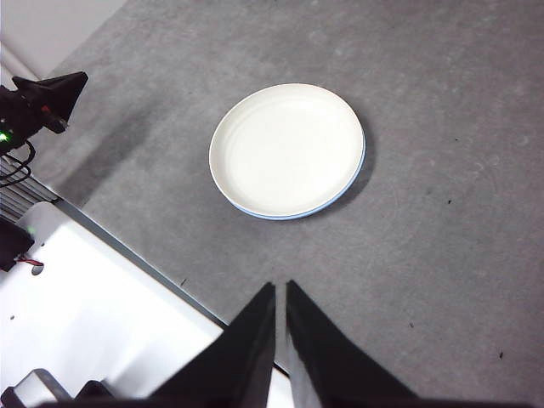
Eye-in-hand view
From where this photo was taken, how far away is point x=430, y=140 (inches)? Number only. 18.9
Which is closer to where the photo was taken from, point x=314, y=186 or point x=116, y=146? point x=314, y=186
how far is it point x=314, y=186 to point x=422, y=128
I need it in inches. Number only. 6.2
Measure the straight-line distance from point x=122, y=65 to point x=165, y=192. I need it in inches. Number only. 12.3
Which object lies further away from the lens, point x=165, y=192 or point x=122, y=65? point x=122, y=65
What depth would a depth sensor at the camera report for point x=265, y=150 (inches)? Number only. 20.7
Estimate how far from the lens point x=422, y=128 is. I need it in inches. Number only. 19.3
